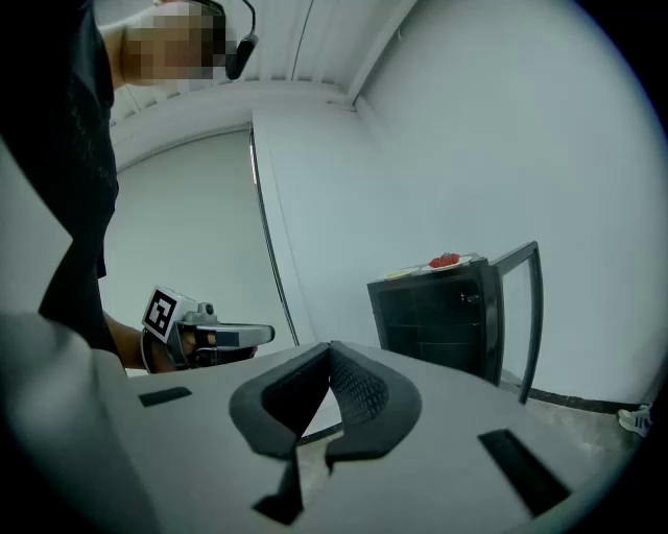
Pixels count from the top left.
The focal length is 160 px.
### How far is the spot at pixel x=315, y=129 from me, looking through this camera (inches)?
~41.8 in.

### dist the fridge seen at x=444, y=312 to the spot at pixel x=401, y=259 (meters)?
~0.712 m.

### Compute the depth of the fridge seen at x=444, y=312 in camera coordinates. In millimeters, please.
~446 mm.

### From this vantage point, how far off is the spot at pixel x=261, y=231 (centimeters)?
~96.1 cm.

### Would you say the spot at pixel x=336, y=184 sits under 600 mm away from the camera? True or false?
False.

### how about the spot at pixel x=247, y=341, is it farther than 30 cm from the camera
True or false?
False.

